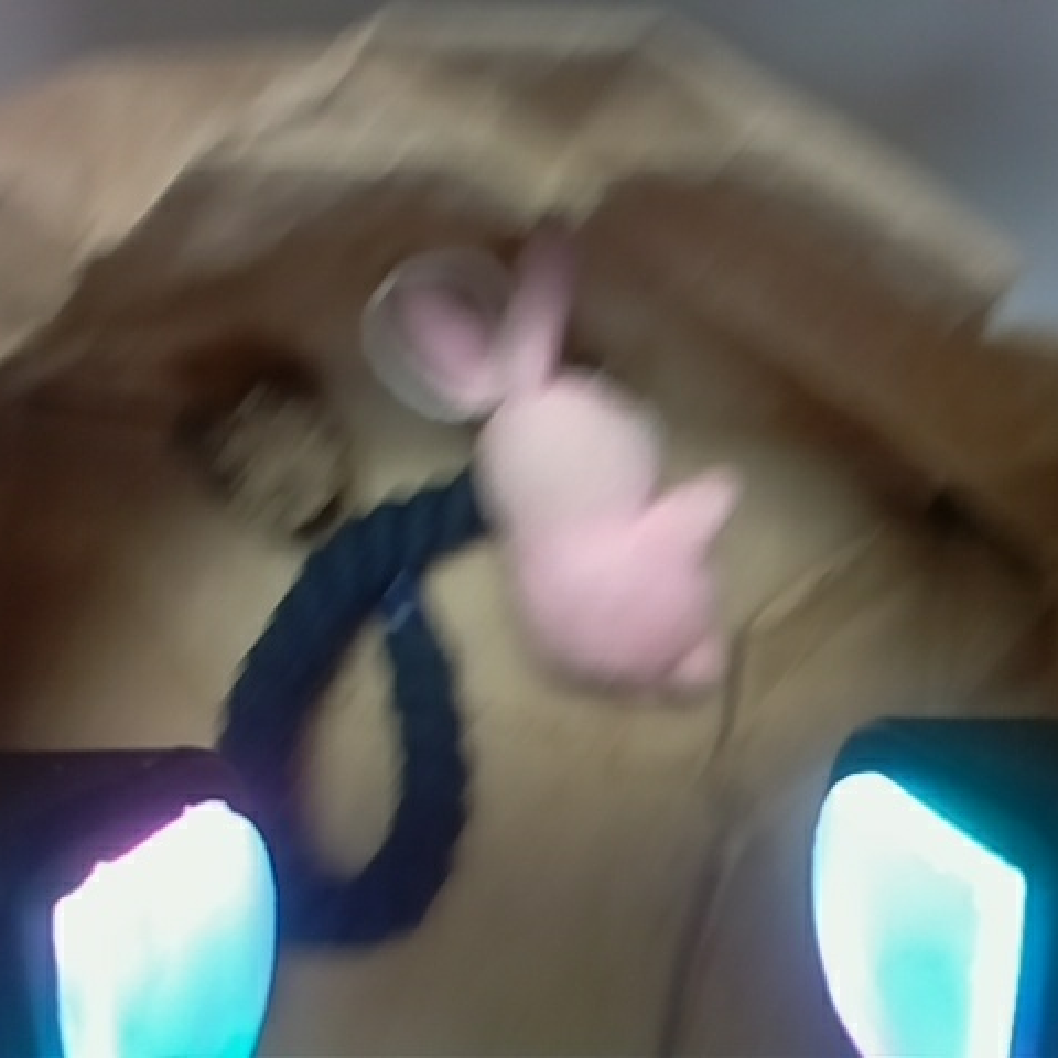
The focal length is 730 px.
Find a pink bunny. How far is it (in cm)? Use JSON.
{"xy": [616, 589], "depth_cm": 13.5}
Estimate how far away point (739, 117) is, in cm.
8.8
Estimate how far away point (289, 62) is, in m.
0.089
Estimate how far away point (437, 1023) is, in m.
0.162
